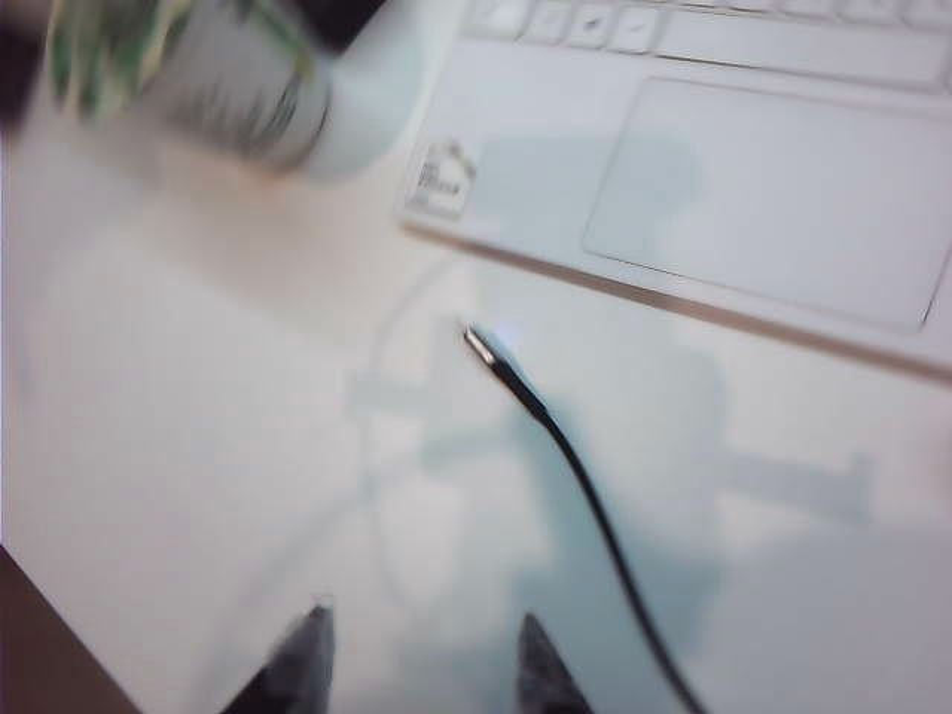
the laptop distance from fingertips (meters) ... 0.198
